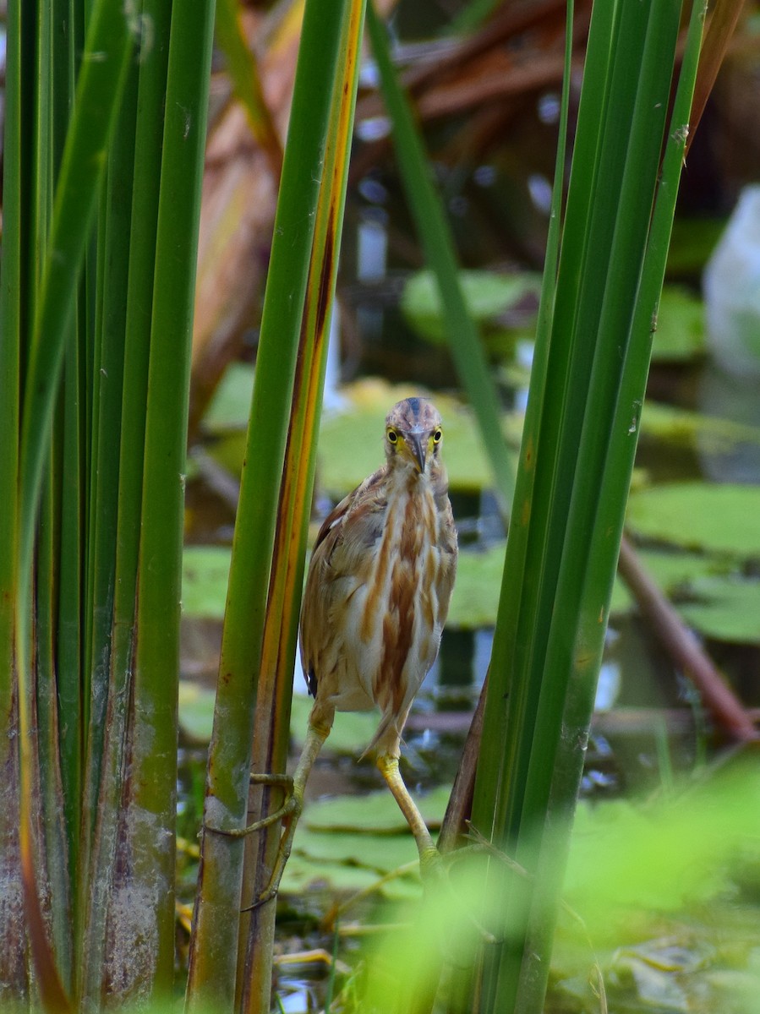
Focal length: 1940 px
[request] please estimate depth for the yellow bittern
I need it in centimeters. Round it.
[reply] 109 cm
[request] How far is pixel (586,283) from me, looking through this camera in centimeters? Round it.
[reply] 87 cm
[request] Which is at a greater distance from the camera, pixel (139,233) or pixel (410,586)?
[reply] Pixel (410,586)
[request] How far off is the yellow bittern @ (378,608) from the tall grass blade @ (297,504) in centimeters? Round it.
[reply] 19 cm
